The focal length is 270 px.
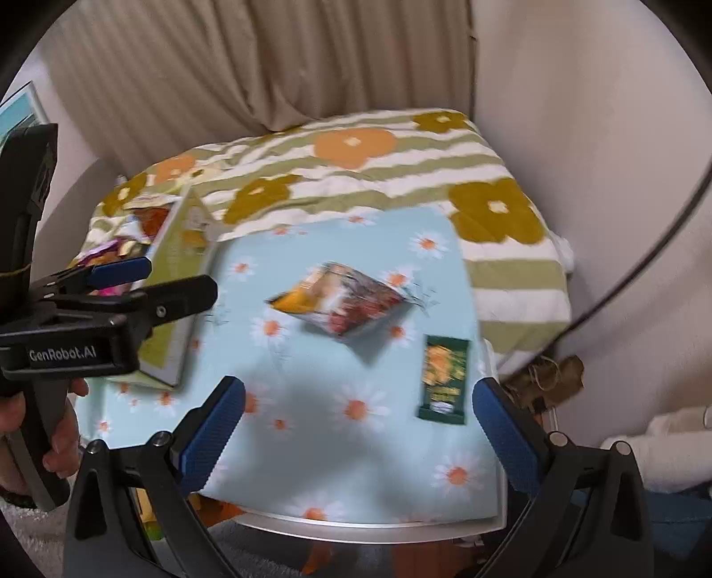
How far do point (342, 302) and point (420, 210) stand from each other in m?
0.251

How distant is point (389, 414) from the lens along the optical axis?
10.86 inches

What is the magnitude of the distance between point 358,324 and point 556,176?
850 millimetres

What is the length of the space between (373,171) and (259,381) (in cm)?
73.5

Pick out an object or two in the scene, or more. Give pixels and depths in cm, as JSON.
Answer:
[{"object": "orange-and-red snack bag", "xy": [341, 300], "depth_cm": 27.6}, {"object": "slim green packet", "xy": [444, 378], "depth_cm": 27.7}, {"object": "pale blue daisy cloth", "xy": [312, 445], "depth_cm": 27.0}, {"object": "flowered blanket", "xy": [356, 178], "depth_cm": 79.3}, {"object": "green box", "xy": [171, 253], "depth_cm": 32.0}, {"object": "bench", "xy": [445, 525], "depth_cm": 20.0}]

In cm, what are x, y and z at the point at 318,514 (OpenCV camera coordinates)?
(-4.0, 22.5, 22.5)

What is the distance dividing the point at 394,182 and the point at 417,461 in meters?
0.741

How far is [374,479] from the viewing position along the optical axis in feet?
0.788

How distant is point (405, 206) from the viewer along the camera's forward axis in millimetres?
708

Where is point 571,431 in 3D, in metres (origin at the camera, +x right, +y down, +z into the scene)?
(0.731, 0.438, 0.632)

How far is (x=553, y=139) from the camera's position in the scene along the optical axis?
0.582 meters

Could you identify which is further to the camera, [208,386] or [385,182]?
[385,182]

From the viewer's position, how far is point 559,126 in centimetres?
52.7

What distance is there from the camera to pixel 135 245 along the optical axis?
374 millimetres

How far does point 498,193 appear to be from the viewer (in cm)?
65.1

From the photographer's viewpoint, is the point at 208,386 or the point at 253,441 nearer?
the point at 253,441

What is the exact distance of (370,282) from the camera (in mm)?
297

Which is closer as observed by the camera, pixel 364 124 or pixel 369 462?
pixel 369 462
